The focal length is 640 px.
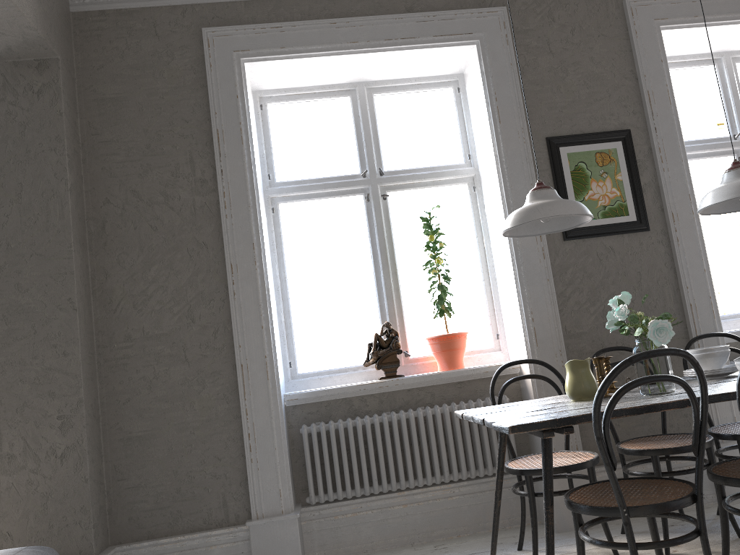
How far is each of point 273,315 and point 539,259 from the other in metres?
1.50

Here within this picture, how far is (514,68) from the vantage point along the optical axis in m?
3.74

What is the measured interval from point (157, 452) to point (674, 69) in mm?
4011

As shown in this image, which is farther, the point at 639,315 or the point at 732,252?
the point at 732,252

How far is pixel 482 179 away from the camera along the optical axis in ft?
13.1

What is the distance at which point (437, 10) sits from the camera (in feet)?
12.4

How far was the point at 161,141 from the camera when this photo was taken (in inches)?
137

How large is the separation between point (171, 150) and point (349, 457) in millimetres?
1948

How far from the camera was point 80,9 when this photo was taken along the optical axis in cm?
355

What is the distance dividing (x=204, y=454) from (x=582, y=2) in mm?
3385

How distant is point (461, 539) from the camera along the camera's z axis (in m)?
3.47

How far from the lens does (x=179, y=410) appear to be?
3.29m

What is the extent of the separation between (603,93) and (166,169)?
2.55 meters

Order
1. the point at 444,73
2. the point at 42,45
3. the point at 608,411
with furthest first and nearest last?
the point at 444,73 → the point at 42,45 → the point at 608,411

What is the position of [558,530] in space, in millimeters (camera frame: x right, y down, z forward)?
(838, 1322, 3340)

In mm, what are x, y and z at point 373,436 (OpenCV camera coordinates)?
(-132, 888, 3582)

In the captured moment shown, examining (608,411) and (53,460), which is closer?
(608,411)

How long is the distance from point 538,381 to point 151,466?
6.76 ft

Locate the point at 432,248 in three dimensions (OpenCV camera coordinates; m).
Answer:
(0.21, -0.17, 3.80)

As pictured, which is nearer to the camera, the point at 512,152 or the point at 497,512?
the point at 497,512

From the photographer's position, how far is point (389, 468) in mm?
3467

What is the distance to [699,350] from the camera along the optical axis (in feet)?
9.23

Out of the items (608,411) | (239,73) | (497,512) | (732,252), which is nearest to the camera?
(608,411)
